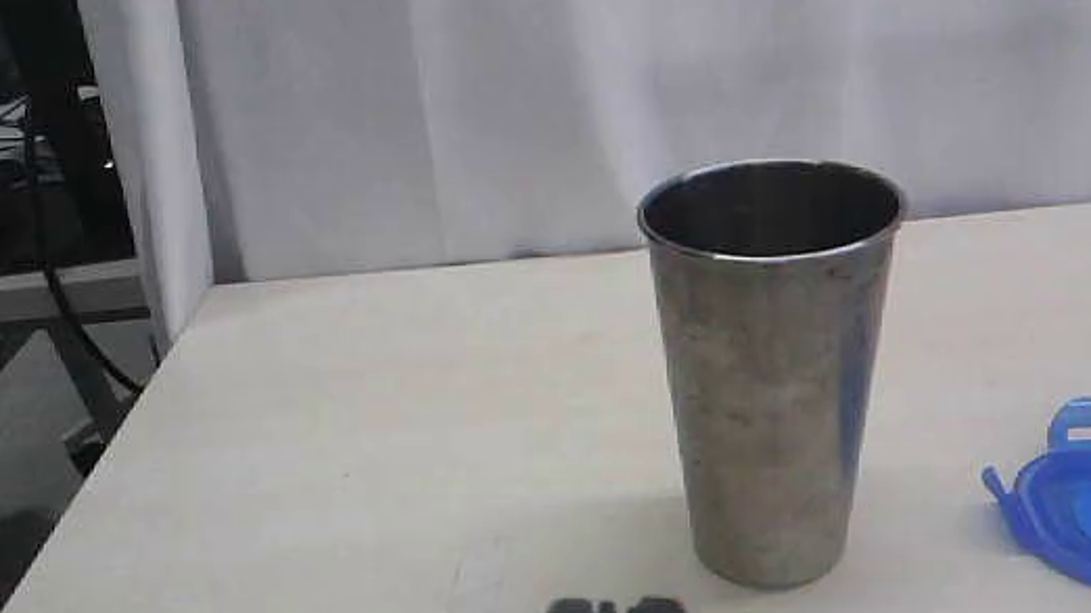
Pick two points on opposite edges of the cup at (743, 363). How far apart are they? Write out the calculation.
Physical size ≈ 15.6 cm
Edge pixels: (708, 566), (779, 160)
Size in pixels = √((779 − 708)² + (566 − 160)²) = 412 px
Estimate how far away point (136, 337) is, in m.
0.849
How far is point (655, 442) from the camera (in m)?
0.493
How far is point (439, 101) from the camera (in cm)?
62.2
